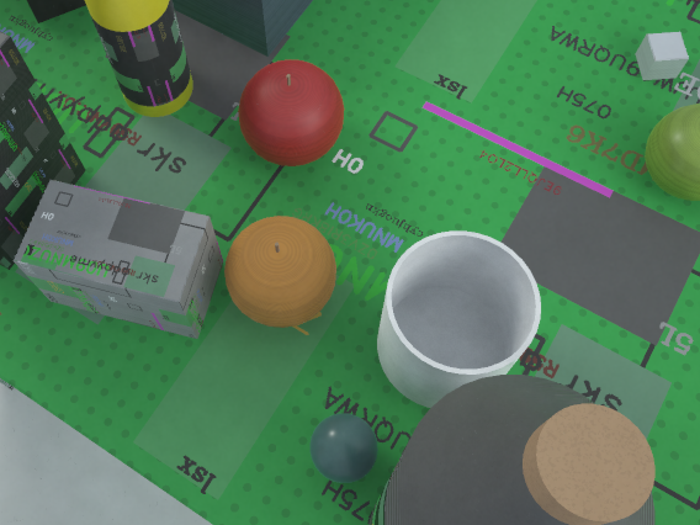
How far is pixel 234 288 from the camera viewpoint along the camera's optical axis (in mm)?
504

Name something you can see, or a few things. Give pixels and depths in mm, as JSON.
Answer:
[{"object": "bottle", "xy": [518, 478], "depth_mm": 228}, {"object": "ball", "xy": [344, 447], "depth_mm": 474}]

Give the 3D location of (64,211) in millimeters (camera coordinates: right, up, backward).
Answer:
(-185, 33, -494)

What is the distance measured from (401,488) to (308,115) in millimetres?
320

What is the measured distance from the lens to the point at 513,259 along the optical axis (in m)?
0.475

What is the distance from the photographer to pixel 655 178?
0.576 metres

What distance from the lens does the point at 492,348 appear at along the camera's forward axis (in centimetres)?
54.2

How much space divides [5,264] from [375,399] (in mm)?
282

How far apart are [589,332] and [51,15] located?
502 millimetres

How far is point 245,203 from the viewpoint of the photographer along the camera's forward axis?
0.584 meters

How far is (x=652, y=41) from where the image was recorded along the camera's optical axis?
0.619 m

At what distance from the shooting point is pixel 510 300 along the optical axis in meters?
0.510

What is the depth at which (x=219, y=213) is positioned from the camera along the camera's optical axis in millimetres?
581

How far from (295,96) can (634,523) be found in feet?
1.218

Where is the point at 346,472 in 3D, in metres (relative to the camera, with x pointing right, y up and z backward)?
(-0.002, -0.127, -0.476)
